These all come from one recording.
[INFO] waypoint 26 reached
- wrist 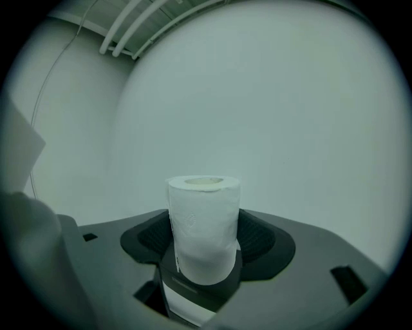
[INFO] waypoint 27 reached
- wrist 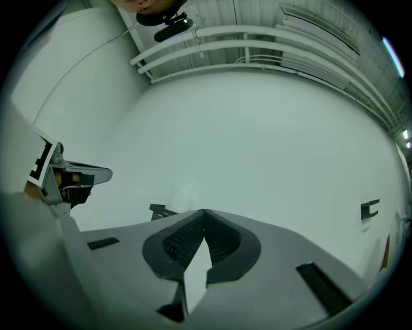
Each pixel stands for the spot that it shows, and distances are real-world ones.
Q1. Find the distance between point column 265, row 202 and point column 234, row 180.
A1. about 5.7 inches

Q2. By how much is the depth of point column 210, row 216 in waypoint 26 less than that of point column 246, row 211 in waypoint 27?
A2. 9.8 inches

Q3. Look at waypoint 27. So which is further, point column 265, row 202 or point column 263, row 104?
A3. point column 263, row 104

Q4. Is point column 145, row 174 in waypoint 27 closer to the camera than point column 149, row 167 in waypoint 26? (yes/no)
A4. no

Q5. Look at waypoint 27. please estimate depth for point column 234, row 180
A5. about 14.7 inches

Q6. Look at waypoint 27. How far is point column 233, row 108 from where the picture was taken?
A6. about 22.0 inches

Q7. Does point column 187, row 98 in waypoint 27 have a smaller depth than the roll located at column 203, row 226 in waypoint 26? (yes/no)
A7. no

